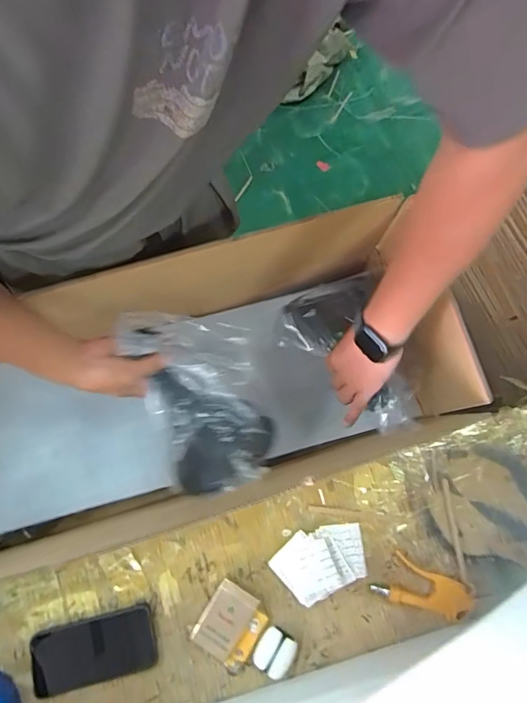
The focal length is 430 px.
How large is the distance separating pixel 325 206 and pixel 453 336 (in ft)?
3.903

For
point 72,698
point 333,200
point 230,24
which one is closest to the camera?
point 230,24

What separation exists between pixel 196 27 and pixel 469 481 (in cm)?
64.7

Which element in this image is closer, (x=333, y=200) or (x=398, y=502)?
(x=398, y=502)

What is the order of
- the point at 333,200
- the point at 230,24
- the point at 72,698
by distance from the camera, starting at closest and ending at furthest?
the point at 230,24
the point at 72,698
the point at 333,200

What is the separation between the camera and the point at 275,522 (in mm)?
626

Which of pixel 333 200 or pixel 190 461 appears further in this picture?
pixel 333 200

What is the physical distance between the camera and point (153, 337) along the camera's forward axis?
58.9 centimetres

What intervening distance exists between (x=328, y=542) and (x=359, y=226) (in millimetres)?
469

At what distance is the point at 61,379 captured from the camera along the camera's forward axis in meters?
0.540

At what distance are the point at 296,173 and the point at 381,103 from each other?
49.9 cm

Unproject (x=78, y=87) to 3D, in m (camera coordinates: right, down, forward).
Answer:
(-0.108, -0.155, 0.249)

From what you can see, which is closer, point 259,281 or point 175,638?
point 175,638

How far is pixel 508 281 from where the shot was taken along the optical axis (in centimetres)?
81.1

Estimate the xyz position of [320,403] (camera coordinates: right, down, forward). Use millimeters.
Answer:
(94, 86, 708)

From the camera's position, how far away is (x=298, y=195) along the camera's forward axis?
1.639 meters

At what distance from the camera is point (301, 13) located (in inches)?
10.47

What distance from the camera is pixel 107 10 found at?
209 mm

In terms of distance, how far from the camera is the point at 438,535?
2.038 feet

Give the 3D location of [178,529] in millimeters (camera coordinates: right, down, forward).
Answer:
(-124, 259, 618)

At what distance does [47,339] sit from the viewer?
0.527 m

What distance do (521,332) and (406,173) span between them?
108.4 cm

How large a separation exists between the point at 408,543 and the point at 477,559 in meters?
0.100
